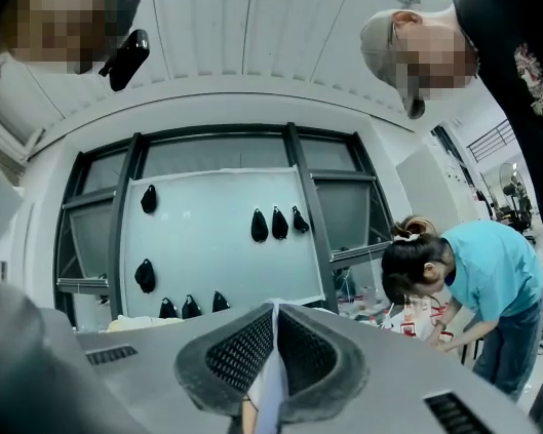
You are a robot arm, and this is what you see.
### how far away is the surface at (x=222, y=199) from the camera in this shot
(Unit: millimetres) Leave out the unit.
1283

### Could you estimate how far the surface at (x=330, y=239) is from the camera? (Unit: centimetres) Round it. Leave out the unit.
137

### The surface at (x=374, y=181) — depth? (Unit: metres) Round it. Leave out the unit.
1.54

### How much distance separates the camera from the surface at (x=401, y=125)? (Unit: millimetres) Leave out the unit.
1704

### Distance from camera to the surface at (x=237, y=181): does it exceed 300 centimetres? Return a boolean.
False

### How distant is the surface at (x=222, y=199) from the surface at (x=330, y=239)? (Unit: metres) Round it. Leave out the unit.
1.02

